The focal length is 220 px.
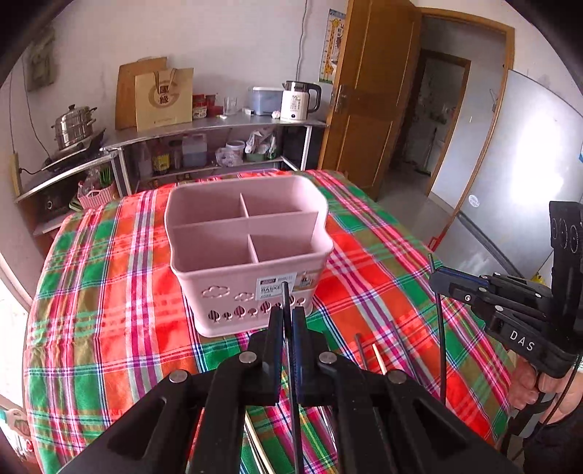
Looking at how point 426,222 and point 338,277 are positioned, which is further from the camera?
point 426,222

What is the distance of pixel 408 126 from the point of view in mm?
2541

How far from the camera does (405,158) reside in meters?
2.981

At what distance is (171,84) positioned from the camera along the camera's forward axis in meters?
0.763

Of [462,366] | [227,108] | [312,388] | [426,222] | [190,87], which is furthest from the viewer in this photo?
[426,222]

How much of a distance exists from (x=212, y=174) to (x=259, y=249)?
4.331ft

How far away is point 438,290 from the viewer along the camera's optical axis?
6.04 inches

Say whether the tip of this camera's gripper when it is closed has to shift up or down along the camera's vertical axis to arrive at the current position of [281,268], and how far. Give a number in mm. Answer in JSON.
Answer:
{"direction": "up", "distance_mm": 23}

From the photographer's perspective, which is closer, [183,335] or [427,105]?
[183,335]

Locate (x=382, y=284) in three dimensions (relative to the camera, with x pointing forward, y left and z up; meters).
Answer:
(0.323, -0.143, -0.044)

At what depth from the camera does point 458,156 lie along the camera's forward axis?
1.892 m

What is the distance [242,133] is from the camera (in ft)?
4.406

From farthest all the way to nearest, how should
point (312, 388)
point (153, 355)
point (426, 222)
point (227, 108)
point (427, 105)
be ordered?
1. point (427, 105)
2. point (426, 222)
3. point (227, 108)
4. point (153, 355)
5. point (312, 388)

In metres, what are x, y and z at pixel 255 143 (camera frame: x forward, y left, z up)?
(1.327, 0.217, 0.729)

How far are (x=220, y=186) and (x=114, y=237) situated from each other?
0.908 feet

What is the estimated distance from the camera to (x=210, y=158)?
1.316 m

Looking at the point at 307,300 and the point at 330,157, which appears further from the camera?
the point at 330,157

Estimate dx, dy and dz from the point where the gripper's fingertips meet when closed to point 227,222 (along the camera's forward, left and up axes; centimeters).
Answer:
(6.9, 5.6, 6.4)

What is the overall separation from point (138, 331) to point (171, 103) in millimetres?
1152

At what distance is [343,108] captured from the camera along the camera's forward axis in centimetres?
110.4

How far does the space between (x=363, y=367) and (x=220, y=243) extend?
21.1 centimetres

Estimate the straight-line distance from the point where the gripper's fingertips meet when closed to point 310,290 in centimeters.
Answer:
11.4

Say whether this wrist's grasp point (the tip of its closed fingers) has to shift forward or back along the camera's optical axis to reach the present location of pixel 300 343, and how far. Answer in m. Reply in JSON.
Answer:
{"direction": "back", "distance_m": 0.042}

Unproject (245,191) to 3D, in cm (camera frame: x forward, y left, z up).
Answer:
(23.4, 4.7, 7.0)

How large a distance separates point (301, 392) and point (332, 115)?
1.382m

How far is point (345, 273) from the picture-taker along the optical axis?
0.333 metres

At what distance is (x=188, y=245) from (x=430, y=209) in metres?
2.735
